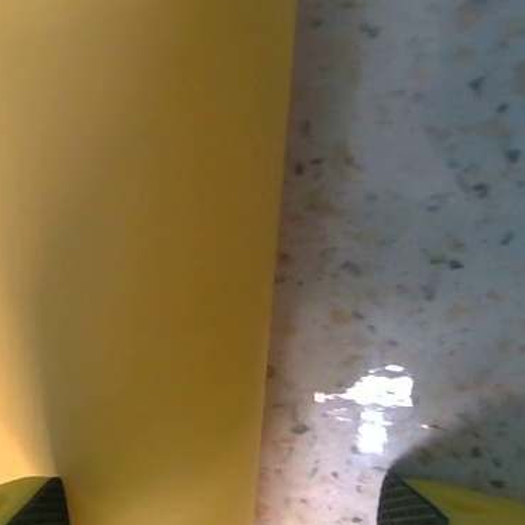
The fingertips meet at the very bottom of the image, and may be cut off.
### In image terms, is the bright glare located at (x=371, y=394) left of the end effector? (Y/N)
N.

